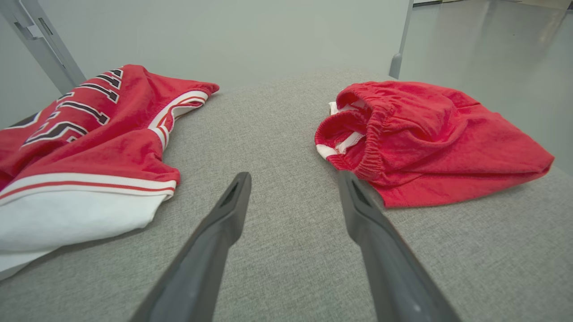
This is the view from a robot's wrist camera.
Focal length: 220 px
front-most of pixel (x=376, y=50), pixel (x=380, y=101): pixel (x=380, y=101)
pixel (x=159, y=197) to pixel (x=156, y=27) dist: 52.5 cm
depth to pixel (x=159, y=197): 17.5 cm
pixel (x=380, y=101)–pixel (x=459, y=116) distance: 10.4 cm
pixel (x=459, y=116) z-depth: 20.3 cm
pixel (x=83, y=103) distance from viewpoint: 21.7 cm
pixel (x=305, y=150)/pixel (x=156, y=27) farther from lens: pixel (x=156, y=27)
